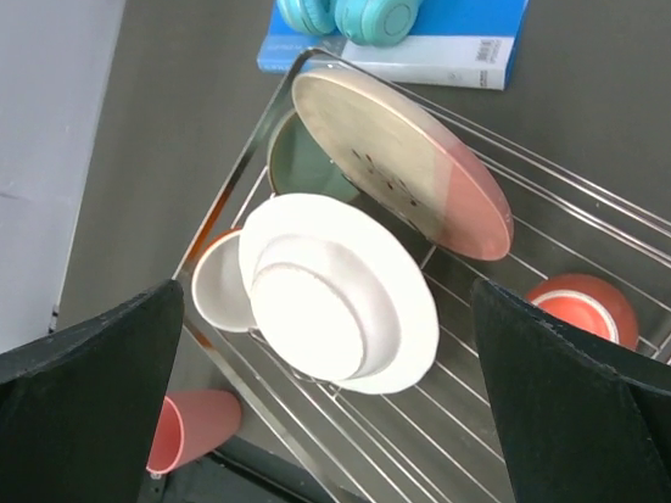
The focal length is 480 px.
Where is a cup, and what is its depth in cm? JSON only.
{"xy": [199, 420], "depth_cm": 50.4}
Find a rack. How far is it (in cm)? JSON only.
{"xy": [418, 448], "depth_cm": 46.0}
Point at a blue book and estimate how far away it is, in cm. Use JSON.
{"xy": [458, 44], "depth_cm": 48.5}
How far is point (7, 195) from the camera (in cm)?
77.5
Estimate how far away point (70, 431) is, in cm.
8.5
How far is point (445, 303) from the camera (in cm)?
46.4
